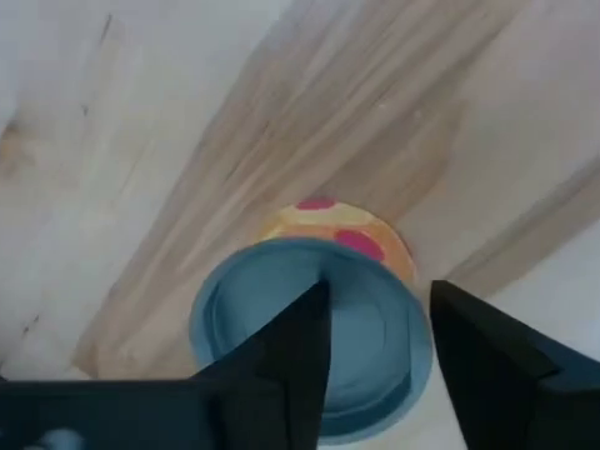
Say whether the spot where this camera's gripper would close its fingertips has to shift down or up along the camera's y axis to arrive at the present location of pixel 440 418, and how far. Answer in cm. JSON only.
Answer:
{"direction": "down", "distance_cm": 5.0}

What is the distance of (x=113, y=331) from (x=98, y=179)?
59 mm

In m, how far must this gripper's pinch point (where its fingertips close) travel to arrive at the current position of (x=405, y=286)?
0.010

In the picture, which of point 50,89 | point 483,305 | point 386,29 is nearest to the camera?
point 483,305

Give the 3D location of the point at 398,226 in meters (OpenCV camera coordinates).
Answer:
(0.030, 0.001, 0.123)

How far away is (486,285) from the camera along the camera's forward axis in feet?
0.403

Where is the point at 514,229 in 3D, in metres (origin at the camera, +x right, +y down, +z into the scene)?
(0.065, 0.001, 0.116)

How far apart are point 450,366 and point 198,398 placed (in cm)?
6.9

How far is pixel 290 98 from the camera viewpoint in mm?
118

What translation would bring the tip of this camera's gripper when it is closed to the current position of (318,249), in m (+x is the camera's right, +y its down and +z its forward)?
(-0.017, -0.014, -0.005)

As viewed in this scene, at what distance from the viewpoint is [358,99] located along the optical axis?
0.375ft

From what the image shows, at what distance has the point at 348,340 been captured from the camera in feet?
0.365

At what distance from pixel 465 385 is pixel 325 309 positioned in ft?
0.110

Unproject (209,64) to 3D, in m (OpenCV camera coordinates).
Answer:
(-0.026, -0.046, 0.120)

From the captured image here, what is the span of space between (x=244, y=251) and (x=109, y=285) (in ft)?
0.251

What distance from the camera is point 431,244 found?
123 mm

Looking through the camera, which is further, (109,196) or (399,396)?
(109,196)

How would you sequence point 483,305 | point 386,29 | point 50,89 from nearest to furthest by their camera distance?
point 483,305, point 386,29, point 50,89

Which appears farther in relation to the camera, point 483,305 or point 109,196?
point 109,196

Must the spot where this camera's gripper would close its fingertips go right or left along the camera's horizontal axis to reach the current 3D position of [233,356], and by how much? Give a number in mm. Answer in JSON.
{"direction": "left", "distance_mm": 33}

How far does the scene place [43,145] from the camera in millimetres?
140

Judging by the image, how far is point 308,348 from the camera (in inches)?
2.88

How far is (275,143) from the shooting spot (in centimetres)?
12.3

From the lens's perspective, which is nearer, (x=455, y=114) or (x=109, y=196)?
(x=455, y=114)

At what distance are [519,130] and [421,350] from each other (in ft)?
0.218

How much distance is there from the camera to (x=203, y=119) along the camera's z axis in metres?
0.126

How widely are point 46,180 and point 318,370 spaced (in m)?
0.116
